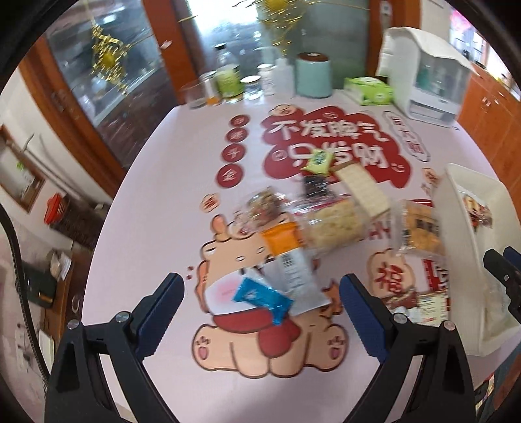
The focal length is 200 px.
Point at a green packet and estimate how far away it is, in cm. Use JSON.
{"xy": [316, 162], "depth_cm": 32.5}
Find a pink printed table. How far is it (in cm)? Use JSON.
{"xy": [156, 208], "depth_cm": 34.5}
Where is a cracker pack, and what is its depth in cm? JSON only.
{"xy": [365, 192], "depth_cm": 28.5}
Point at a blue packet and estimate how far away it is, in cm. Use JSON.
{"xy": [260, 298], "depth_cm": 22.5}
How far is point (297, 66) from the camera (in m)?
0.418
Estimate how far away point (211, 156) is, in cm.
39.3
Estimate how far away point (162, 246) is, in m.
0.301
